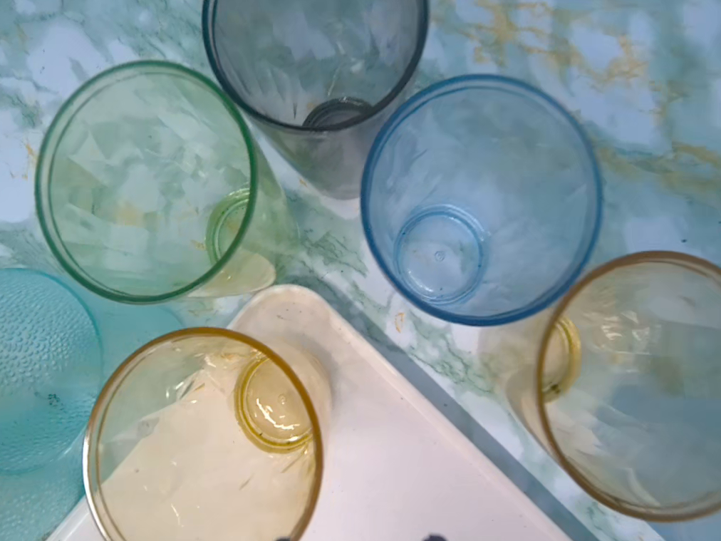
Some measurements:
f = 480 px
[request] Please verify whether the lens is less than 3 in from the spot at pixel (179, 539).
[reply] no
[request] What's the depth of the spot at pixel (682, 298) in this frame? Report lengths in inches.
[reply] 7.0 in
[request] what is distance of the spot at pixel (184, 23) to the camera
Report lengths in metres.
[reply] 0.340 m
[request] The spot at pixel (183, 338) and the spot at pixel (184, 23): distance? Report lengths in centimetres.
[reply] 26.0 cm
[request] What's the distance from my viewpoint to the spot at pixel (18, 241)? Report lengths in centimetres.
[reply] 31.9 cm
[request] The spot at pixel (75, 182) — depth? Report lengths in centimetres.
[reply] 19.1 cm
